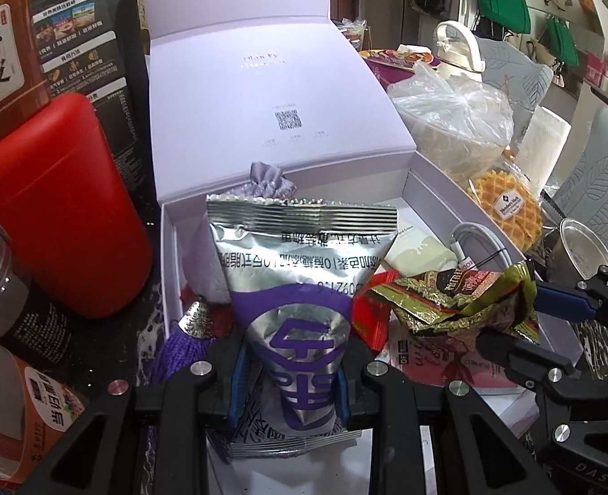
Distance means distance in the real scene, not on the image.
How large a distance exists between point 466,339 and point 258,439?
11.7cm

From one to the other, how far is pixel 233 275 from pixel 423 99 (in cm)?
25.1

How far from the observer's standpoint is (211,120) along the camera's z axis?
194mm

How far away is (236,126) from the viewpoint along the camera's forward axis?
0.196 meters

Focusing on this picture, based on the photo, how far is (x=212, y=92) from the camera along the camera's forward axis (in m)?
0.201

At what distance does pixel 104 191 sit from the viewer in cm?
13.7

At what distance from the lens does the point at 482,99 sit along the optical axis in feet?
0.727

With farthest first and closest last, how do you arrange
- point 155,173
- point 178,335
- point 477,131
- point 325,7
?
point 325,7
point 477,131
point 155,173
point 178,335

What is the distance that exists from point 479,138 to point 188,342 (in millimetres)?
267

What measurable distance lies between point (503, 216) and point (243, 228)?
0.749ft

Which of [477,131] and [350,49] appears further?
[350,49]

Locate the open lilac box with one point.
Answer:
(178,227)

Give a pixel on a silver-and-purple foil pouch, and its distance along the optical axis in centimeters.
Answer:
(300, 281), 8.1 centimeters

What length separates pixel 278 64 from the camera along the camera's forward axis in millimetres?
221

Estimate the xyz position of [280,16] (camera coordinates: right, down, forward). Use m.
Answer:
(-0.023, -0.277, 0.246)

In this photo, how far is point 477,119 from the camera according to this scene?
0.688 feet

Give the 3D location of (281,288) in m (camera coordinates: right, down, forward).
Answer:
(-0.007, 0.012, 0.081)

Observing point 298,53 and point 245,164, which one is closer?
point 245,164

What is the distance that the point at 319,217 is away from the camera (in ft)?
0.290
